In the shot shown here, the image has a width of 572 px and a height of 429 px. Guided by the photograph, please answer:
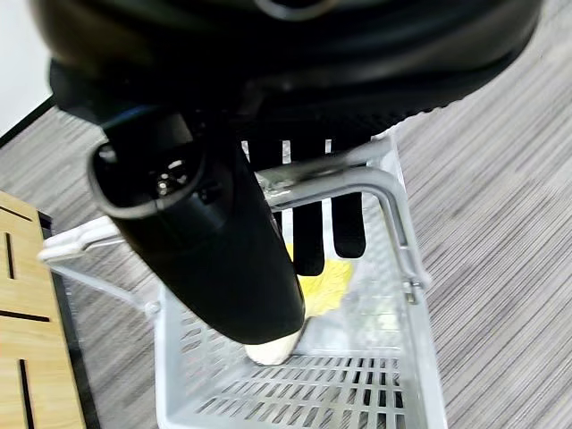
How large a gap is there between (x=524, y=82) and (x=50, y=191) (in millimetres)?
1785

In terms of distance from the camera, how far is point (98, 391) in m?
0.694

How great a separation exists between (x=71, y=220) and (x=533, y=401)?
1.445 metres

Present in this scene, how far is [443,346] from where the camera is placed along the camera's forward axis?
1.669 feet

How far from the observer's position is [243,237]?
0.062 m

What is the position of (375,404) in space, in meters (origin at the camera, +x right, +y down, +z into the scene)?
(0.085, 0.169, 0.253)

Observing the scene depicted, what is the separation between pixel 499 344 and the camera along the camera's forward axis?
0.485 metres

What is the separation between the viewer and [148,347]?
70.8 centimetres

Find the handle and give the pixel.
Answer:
(357, 183)

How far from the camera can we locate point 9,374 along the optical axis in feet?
1.755

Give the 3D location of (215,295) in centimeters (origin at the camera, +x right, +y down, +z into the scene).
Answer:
(-1.8, 1.8, 6.8)

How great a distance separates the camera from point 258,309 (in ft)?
0.249

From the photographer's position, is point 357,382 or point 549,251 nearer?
point 357,382

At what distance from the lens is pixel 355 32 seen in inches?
1.67

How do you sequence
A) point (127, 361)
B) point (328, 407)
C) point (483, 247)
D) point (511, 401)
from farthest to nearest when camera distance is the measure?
point (127, 361) > point (483, 247) > point (511, 401) > point (328, 407)

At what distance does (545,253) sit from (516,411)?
29.4cm

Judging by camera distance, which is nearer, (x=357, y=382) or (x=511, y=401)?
(x=357, y=382)

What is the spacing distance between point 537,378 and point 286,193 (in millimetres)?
617
